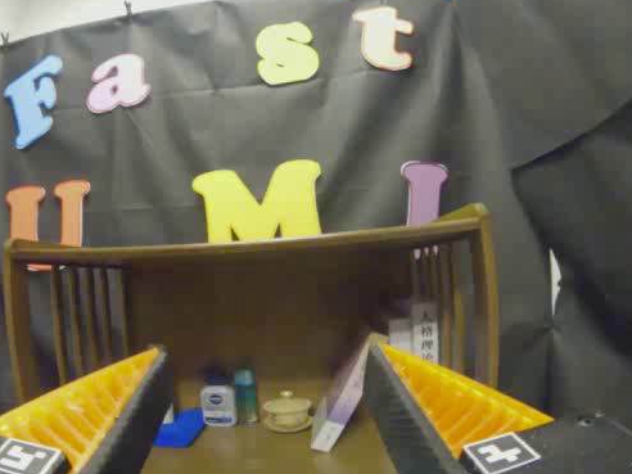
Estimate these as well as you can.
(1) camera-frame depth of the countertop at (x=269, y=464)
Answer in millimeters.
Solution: Approximately 536 mm
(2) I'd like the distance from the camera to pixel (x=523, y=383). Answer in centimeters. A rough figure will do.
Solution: Approximately 98 cm
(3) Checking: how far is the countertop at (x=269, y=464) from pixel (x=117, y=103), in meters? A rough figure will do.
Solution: Approximately 1.12 m
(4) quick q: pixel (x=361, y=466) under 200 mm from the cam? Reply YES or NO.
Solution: NO
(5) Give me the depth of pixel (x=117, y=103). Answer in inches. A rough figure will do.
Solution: Approximately 41 in
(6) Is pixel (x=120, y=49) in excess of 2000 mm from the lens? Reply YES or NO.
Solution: NO
